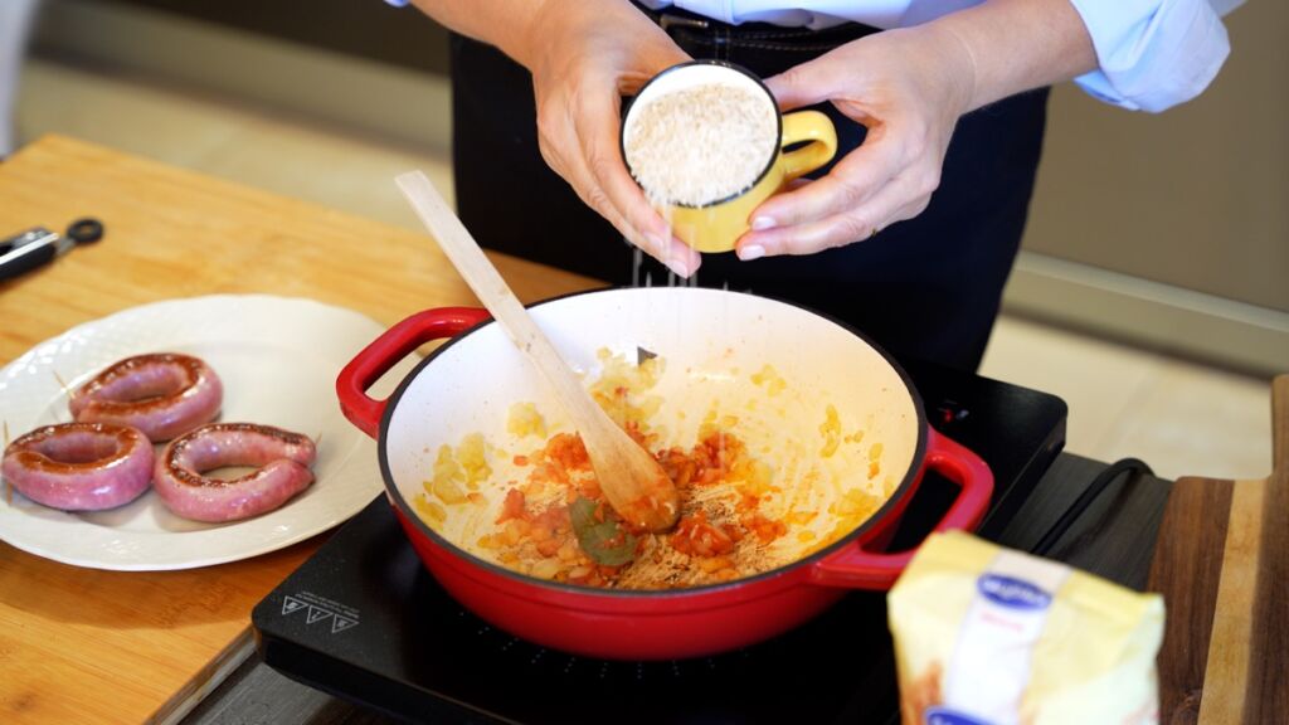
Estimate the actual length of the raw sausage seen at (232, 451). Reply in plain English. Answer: The maximum extent of the raw sausage seen at (232, 451) is roughly 9.1 cm.
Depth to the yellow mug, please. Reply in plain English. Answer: The depth of the yellow mug is 107.3 cm.
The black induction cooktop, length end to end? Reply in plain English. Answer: The estimate for the length of the black induction cooktop is 40.5 cm.
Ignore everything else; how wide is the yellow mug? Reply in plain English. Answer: Measured across, the yellow mug comes to 9.0 cm.
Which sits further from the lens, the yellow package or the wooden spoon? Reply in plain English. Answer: Comparing how far the wooden spoon and the yellow package are from the camera, the farther is the wooden spoon.
